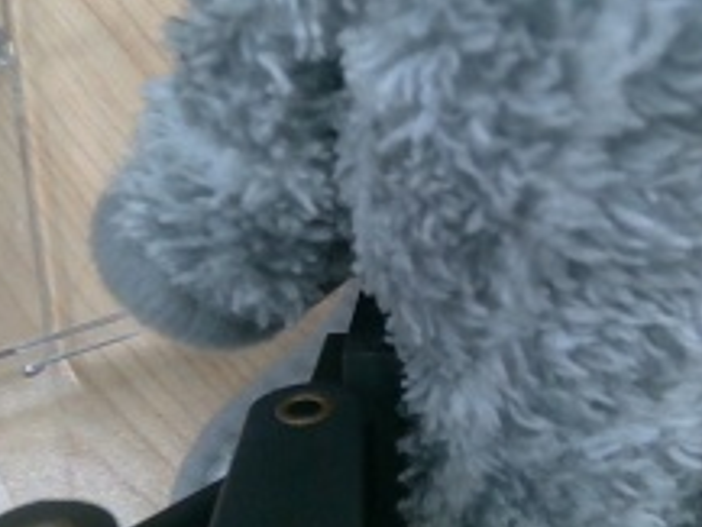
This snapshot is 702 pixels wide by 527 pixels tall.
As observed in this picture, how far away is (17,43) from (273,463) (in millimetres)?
144

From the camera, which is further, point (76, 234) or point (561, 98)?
point (76, 234)

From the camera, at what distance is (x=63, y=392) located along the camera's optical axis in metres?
0.143

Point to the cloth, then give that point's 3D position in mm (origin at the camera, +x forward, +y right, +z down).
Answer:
[567,143], at (60, 19, -11)

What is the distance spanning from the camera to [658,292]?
2.45 inches

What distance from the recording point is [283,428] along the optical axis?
0.072m

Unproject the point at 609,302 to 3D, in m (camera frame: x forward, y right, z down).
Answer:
(0.063, 0.024, 0.004)

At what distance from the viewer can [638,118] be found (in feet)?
0.191

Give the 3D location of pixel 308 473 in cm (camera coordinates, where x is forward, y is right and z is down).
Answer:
(6.5, -0.3, 1.9)

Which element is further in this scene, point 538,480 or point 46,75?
point 46,75

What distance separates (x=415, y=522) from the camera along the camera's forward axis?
7.8 centimetres

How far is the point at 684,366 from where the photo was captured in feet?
0.212

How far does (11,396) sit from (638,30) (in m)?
0.132

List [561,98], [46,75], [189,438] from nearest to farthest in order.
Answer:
1. [561,98]
2. [189,438]
3. [46,75]

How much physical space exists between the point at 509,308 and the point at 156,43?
0.126 m

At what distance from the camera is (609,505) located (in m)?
0.069

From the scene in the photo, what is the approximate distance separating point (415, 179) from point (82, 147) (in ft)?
0.374

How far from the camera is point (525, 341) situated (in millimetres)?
67
